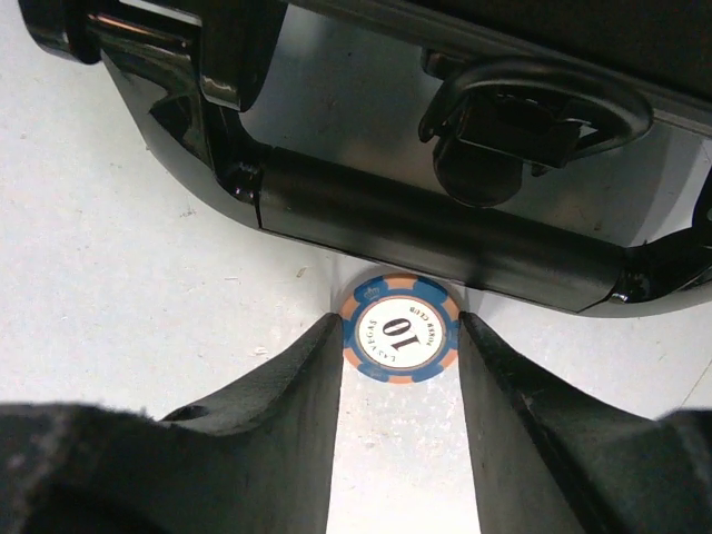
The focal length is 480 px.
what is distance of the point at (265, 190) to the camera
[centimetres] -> 11.1 centimetres.
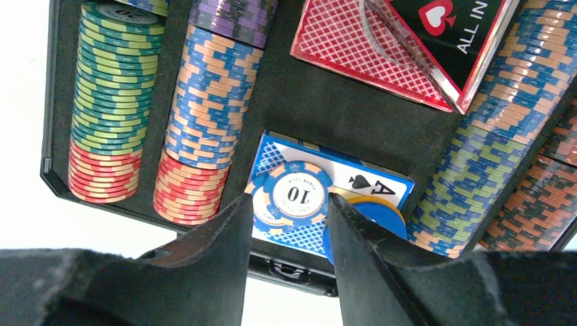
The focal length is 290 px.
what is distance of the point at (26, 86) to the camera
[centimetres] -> 20.9 centimetres.
